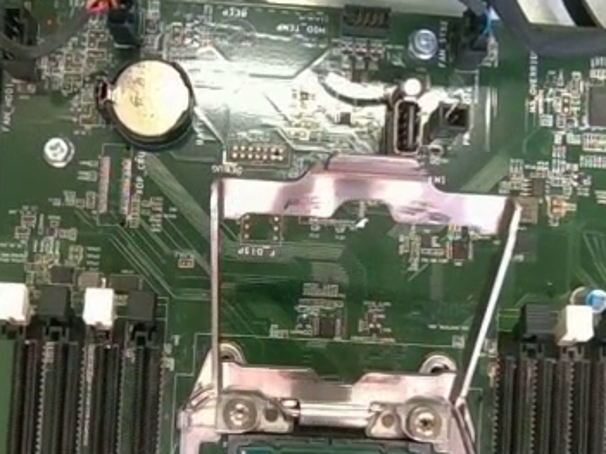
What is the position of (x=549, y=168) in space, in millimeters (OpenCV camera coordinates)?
(66, -16, 187)

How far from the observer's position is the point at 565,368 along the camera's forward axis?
174mm

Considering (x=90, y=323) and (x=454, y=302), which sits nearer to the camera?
(x=90, y=323)

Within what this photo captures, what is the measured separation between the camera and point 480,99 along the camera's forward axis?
0.619 ft

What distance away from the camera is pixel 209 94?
18.4 centimetres

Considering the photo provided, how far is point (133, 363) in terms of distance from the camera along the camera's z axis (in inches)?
6.73

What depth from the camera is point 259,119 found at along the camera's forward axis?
18.4 cm

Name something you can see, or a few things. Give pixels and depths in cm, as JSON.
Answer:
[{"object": "cover", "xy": [366, 195], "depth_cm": 17.2}]

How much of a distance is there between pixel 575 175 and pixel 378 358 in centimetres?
7.3

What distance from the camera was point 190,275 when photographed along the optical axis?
0.581 feet

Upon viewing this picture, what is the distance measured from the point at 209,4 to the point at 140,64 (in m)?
0.026

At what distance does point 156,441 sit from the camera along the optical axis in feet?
0.555

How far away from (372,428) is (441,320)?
34 mm

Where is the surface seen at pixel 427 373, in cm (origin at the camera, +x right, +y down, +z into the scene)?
(3.2, 3.8, 17.6)

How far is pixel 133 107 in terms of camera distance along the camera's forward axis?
176 mm

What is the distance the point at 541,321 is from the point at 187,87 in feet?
0.348
